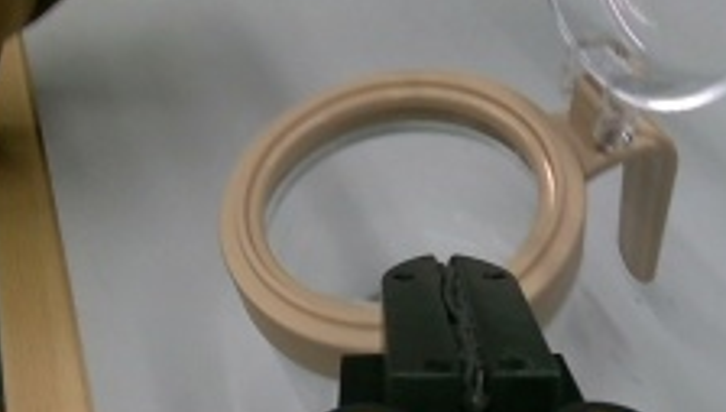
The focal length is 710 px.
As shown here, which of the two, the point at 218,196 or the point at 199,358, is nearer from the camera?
the point at 199,358

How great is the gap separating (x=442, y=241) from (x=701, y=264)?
0.09 meters

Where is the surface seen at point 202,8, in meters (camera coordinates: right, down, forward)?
(-0.081, -0.100, 0.371)

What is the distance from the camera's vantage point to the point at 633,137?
157 mm

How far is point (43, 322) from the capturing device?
0.26m

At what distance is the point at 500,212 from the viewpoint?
26.0 centimetres

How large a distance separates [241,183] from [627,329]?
0.14m

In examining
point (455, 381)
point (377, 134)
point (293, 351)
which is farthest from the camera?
point (377, 134)

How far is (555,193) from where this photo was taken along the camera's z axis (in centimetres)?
14.7

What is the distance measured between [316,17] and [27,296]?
183mm

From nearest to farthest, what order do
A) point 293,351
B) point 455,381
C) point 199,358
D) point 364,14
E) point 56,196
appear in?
point 455,381 → point 293,351 → point 199,358 → point 56,196 → point 364,14

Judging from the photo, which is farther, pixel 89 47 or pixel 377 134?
pixel 89 47

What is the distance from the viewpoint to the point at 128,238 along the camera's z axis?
0.28 meters

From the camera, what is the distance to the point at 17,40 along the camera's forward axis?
378mm

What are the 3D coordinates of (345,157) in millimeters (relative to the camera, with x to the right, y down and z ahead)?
(-7, -19, 290)

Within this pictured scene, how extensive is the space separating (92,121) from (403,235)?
160mm

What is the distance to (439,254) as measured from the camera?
0.25m

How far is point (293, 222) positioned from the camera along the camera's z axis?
272 millimetres

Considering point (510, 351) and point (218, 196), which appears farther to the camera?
point (218, 196)

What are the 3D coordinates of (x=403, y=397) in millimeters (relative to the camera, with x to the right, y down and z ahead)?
(4, 21, 76)

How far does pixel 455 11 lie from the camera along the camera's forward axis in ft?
1.12

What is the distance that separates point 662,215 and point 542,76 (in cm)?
13.2

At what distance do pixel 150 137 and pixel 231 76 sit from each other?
0.05 metres
